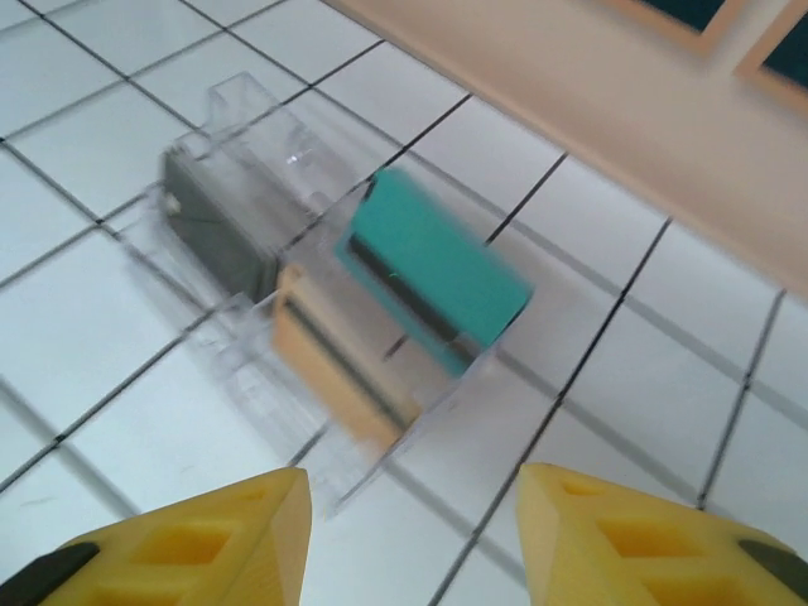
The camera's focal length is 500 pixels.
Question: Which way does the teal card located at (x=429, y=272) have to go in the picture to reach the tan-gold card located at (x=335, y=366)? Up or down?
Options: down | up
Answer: down

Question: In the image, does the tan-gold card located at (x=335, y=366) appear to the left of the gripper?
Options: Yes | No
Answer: Yes

